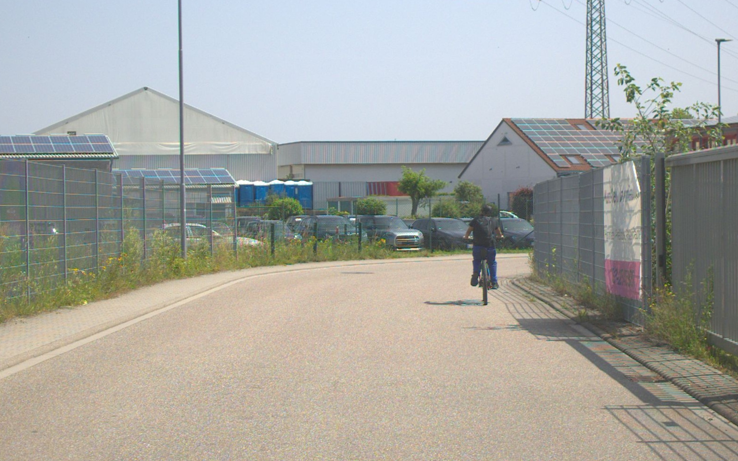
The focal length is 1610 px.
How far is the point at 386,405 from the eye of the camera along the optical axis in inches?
485

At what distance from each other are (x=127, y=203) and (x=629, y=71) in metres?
11.0

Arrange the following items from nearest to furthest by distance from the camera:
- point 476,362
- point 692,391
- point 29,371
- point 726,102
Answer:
point 692,391 → point 29,371 → point 476,362 → point 726,102

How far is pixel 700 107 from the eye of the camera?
21.3 metres

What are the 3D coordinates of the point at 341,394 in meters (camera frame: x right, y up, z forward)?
(-0.22, -1.31, 12.95)

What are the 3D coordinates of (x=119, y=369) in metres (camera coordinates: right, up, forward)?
(-2.30, -1.27, 14.83)

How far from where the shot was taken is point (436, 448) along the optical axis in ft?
33.3

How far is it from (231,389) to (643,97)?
944cm

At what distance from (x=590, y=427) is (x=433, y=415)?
1.16 meters

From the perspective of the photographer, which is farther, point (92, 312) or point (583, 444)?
point (92, 312)

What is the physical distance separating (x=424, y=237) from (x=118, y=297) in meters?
28.5

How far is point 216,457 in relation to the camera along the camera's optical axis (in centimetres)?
981

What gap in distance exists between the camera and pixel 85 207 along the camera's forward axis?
2489cm

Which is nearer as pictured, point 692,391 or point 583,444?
point 583,444

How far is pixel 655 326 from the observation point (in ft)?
60.1

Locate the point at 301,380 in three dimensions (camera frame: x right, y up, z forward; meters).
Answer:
(-0.58, -1.29, 13.91)

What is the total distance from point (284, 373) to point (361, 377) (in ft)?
2.54

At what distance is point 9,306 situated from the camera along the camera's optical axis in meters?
19.9

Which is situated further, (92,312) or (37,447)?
(92,312)

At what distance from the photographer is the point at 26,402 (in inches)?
485

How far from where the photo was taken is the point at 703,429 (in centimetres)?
1117

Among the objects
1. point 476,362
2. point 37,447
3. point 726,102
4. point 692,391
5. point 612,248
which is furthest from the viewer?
point 612,248

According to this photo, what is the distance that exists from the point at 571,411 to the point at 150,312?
35.9ft
